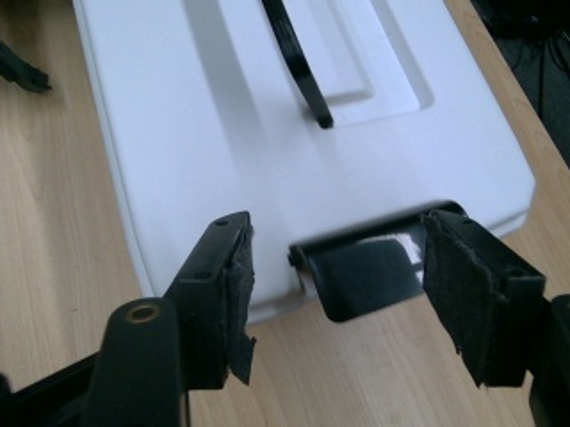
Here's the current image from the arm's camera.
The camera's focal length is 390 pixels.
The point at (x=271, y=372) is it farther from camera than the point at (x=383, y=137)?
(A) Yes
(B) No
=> A
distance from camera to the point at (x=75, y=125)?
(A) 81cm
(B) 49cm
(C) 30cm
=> C
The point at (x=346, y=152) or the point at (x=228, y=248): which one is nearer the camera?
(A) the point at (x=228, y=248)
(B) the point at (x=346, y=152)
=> A
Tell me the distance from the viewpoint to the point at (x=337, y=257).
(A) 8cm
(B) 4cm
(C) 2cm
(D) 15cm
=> D
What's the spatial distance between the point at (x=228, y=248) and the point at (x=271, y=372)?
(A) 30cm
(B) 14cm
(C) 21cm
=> C
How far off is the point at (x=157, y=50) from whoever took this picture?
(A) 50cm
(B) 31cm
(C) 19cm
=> C
